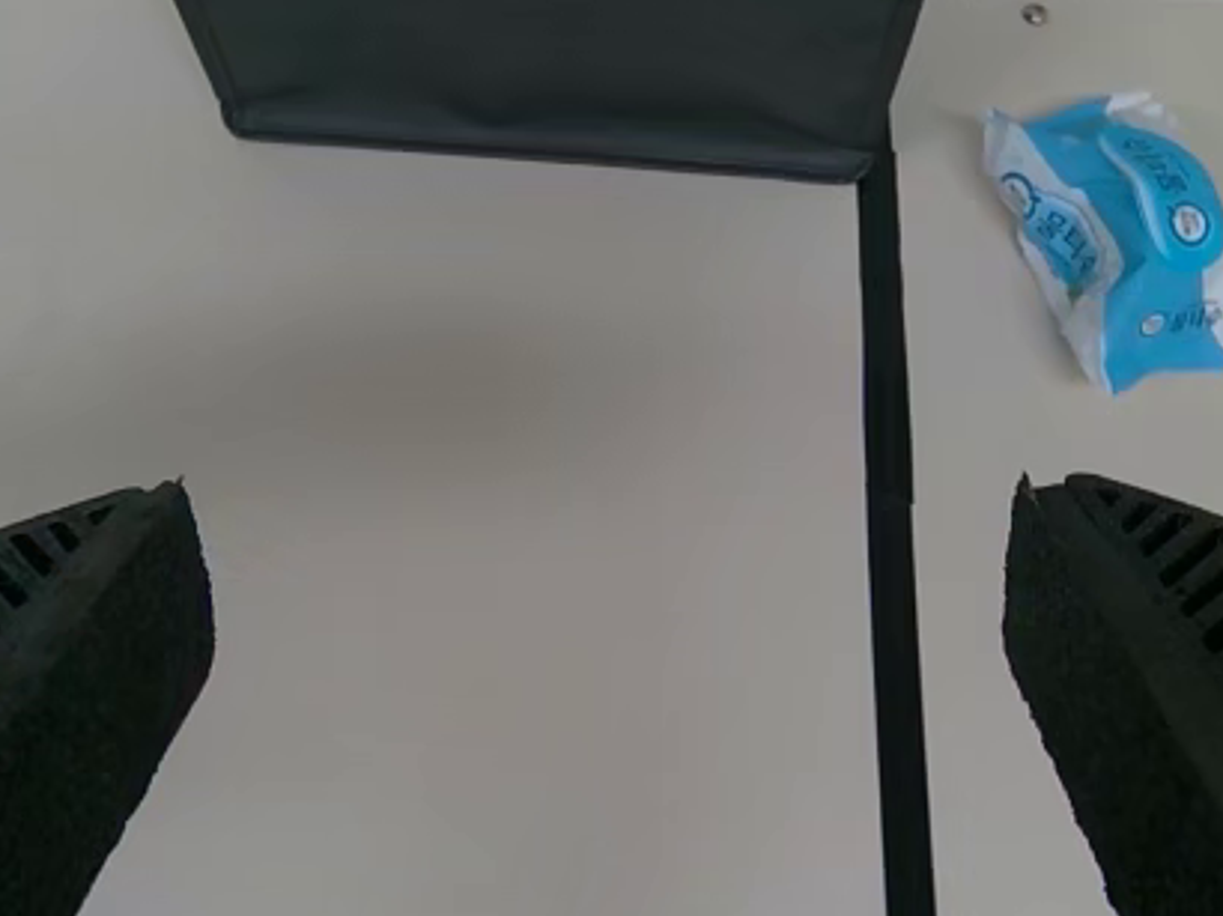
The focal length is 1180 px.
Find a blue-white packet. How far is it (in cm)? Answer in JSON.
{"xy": [1129, 246], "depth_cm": 46.4}
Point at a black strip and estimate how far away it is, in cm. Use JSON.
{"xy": [884, 332], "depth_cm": 50.5}
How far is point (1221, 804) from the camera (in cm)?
7.3
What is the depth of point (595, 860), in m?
0.40
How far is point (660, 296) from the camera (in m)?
0.50
